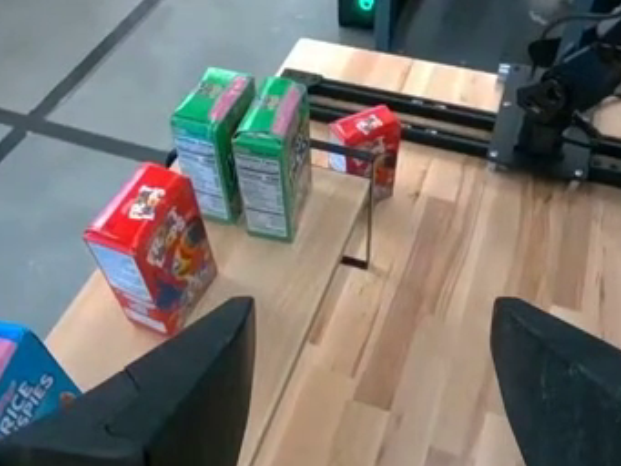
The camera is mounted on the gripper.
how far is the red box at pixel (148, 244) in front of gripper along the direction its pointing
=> ~26.8 cm
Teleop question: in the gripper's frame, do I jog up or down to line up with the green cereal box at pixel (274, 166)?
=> down
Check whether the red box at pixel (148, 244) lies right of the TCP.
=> no
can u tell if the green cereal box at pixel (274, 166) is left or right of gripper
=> left
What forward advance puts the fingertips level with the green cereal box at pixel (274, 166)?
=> ~34.4 cm
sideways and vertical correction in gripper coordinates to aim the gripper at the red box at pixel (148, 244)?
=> 13.1 cm to the left, 9.2 cm down
